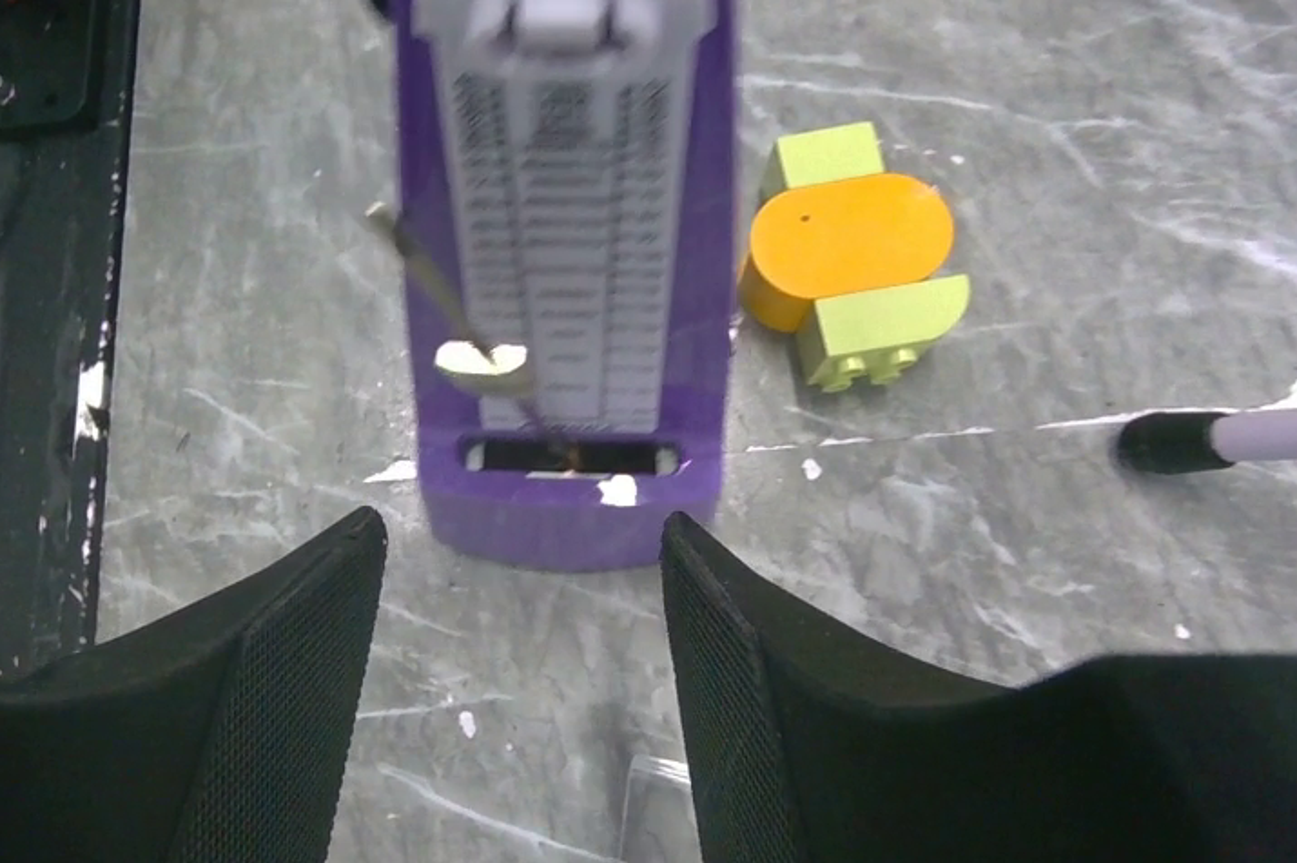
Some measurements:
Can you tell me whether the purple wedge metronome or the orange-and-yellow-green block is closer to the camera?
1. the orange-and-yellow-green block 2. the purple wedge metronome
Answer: 2
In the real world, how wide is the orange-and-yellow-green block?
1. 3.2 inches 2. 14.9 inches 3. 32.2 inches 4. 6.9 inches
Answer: 1
